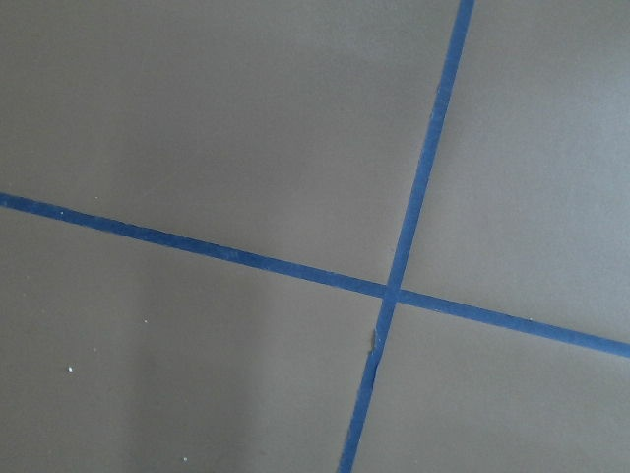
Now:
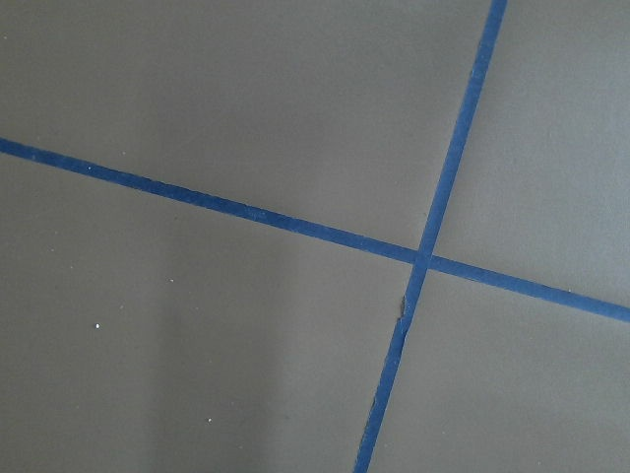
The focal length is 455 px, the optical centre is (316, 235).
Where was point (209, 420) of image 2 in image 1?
[184, 459]
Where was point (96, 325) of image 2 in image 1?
[69, 368]
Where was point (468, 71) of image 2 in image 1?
[428, 114]
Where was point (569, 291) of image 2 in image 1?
[530, 319]
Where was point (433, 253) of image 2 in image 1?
[401, 287]
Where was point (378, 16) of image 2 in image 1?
[342, 63]
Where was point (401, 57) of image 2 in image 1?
[364, 102]
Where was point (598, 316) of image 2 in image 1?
[559, 343]
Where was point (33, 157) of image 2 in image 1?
[5, 202]
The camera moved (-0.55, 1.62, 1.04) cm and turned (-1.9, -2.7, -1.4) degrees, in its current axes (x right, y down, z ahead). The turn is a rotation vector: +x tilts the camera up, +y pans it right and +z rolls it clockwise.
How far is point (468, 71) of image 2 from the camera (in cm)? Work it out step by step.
In image 1: (428, 114)
Lens distortion: small
With the camera's turn undone = (428, 114) rotated by (1.9, 2.7, 1.4) degrees = (455, 99)
Disparity in y = 99 - 71 = 28 px
Pixels from centre = 99 - 235 = -136 px
Depth = (focal length * move down - pixels from centre * move ahead) / disparity = (455 * 1.62 - (-136) * 1.04) / 28 = (737.1 - (-141.44)) / 28 = 878.54 / 28 = 31.4 cm
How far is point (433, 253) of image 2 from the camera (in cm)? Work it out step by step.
In image 1: (401, 287)
Lens distortion: small
With the camera's turn undone = (401, 287) rotated by (1.9, 2.7, 1.4) degrees = (422, 275)
Disparity in y = 275 - 253 = 22 px
Pixels from centre = 275 - 235 = 40 px
Depth = (focal length * move down - pixels from centre * move ahead) / disparity = (455 * 1.62 - 40 * 1.04) / 22 = (737.1 - 41.6) / 22 = 695.5 / 22 = 31.6 cm
